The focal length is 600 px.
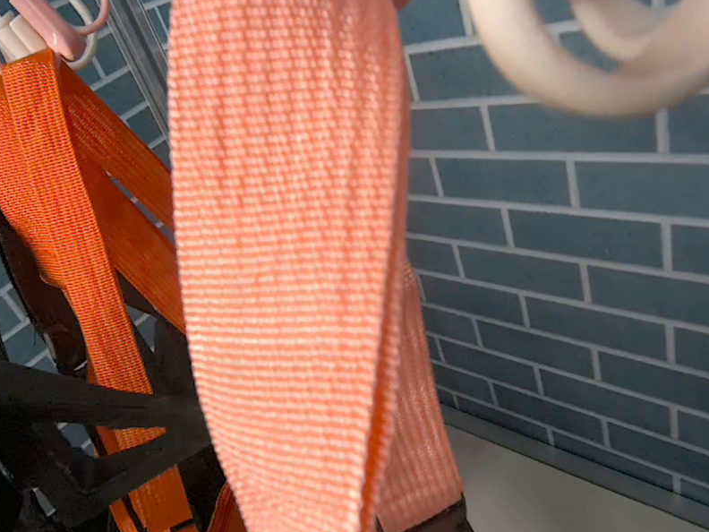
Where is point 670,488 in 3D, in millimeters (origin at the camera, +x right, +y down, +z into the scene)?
(290, 193, 550)

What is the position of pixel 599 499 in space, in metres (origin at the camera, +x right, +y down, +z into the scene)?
(0.226, 0.204, 0.551)

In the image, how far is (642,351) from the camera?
49.2cm

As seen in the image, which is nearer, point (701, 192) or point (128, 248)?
point (128, 248)

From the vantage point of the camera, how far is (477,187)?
1.692ft

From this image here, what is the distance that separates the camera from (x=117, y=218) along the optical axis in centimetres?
33.0

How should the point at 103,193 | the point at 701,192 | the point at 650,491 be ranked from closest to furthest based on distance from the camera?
the point at 103,193, the point at 701,192, the point at 650,491

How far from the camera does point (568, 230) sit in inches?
18.86

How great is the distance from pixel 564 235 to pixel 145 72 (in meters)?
0.51

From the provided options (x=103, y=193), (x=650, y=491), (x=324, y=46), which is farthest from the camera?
(x=650, y=491)

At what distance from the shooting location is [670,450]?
52.7 centimetres

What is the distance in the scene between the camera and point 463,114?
48.7 centimetres

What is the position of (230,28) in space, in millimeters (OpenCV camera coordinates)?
(-17, -29, 84)

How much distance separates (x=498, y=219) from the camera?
520 mm

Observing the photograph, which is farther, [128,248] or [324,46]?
[128,248]

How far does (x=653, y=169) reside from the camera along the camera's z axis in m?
0.41

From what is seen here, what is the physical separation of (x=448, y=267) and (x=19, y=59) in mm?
391

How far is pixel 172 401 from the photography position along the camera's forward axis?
0.20m

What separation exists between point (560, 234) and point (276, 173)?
17.04 inches

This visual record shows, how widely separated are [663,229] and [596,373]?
15.7 cm

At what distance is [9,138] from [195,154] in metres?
0.29

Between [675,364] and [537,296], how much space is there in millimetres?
117
